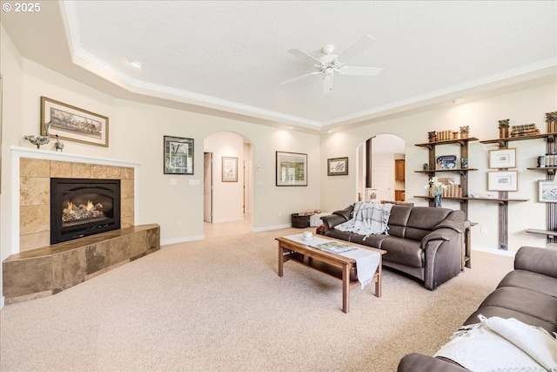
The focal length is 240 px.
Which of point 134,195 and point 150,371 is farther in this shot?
point 134,195

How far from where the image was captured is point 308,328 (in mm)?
2016

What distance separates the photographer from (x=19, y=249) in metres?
2.70

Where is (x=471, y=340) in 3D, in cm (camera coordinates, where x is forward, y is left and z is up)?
(109, -86, -69)

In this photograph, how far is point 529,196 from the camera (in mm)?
3754

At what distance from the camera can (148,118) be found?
4.46 m

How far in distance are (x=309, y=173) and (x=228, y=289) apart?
4.74 meters

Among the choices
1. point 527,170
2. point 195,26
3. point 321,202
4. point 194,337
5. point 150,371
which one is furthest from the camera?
point 321,202

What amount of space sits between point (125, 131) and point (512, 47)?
5.65 metres

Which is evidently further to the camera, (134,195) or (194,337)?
(134,195)

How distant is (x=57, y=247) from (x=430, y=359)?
372 cm

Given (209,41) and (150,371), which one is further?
(209,41)

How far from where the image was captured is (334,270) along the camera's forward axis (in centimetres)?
267

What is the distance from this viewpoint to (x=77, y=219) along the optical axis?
3.39 meters

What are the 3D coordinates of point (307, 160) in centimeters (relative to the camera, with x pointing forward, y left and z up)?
(694, -83, 72)

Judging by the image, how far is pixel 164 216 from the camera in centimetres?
468

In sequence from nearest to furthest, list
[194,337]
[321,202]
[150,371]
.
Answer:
[150,371] → [194,337] → [321,202]

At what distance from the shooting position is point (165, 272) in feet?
10.6

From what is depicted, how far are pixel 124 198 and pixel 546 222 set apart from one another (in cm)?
659

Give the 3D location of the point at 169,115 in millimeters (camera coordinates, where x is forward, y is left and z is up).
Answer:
(4672, 2086, 1346)

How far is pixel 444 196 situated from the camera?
176 inches

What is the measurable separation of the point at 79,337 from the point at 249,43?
3217mm

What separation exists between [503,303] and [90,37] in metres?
4.45
